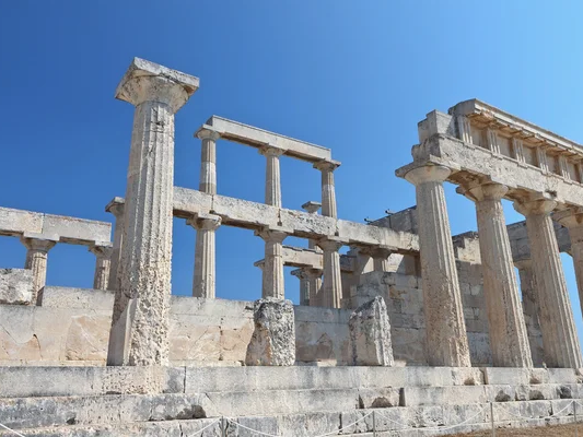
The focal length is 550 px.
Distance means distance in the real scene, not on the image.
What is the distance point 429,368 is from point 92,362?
20.8ft

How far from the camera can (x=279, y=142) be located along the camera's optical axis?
21497 mm

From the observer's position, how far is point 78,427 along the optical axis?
5.99m

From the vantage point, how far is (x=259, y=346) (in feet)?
29.1

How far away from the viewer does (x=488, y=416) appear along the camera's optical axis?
10.6 metres

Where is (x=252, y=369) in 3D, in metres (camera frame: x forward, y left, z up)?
(8.15, 0.59, -2.25)

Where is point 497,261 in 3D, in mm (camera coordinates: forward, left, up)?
(13687, -5114, -1075)

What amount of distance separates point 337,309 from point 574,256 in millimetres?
8388

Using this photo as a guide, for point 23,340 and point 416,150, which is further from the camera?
point 416,150

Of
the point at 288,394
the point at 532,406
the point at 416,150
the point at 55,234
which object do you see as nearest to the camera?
the point at 288,394

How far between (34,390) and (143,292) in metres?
1.99

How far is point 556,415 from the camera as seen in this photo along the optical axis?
1166cm

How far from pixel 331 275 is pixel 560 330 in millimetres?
7973

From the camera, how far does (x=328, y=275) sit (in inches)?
797

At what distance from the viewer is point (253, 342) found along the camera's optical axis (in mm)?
8971

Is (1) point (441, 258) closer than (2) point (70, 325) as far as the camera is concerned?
No

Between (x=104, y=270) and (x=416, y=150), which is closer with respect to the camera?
(x=416, y=150)

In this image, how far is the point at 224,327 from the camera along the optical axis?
11527 mm

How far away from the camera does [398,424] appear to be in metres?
8.91

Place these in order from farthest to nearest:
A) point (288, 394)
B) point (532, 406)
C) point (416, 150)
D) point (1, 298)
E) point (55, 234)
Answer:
point (55, 234) > point (416, 150) > point (532, 406) > point (1, 298) > point (288, 394)

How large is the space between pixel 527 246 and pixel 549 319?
27.1ft

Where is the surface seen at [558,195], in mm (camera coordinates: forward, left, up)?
(16000, -7752, 683)

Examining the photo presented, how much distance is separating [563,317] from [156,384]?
39.0ft
